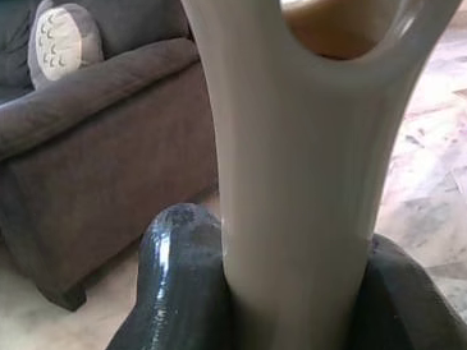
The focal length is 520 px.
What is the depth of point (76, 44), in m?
1.399
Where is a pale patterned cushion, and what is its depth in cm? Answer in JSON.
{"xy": [68, 36], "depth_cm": 140.4}
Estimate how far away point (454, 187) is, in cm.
149.5
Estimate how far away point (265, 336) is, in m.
0.077
